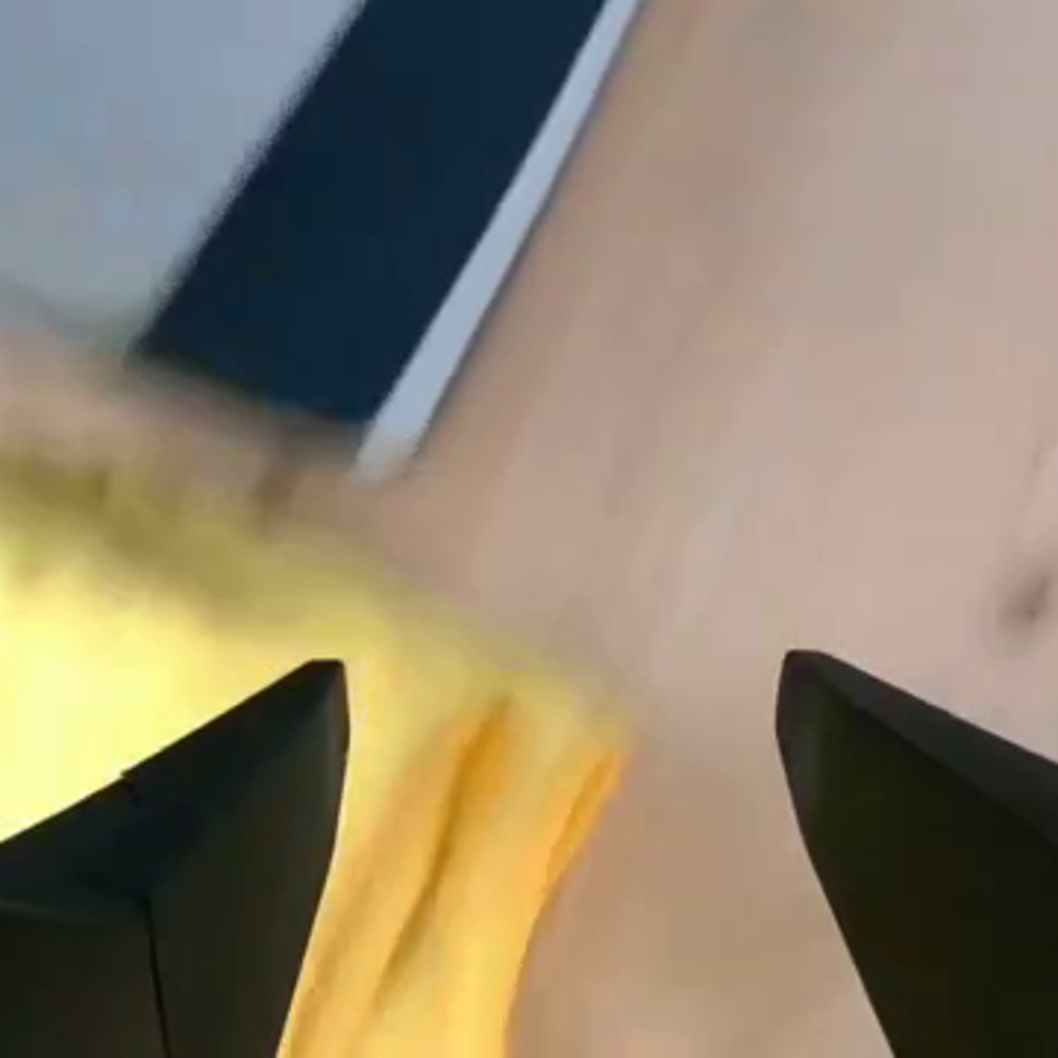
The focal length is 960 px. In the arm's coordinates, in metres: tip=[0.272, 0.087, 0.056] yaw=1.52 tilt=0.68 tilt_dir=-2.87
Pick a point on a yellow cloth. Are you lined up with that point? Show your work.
Yellow cloth: at (127, 706)
Spot straight below the gripper: (638, 747)
Gap right in the image ≈ -0.104 m
Gap up in the image ≈ 0.010 m
Image right, in the arm's axes = (cos(yaw), sin(yaw)) = (cos(1.52), sin(1.52)) = (0.051, 0.999)
Image up, in the arm's axes = (-sin(yaw), cos(yaw)) = (-0.999, 0.051)
Move = gap right × image right + gap up × image up = -0.104 × (0.051, 0.999) + 0.010 × (-0.999, 0.051) = (-0.015, -0.103) m
Target = tip + move = (0.272, 0.087) + (-0.015, -0.103) = (0.257, -0.016) m
Length of the move = √((-0.015)² + (-0.103)²) = 0.104 m
Lined up (within 0.02 m)? 0.104 ≥ 0.02, so no
